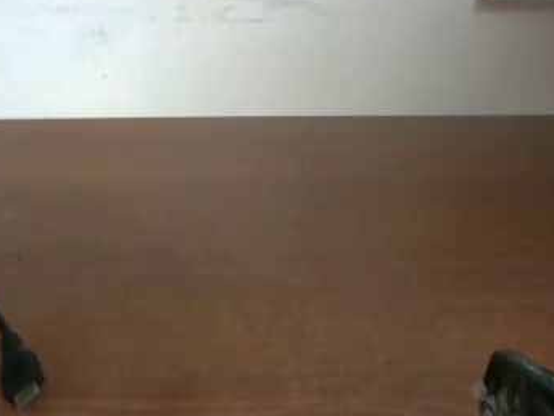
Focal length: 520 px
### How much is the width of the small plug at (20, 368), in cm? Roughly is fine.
2cm

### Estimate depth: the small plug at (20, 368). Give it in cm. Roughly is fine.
29cm

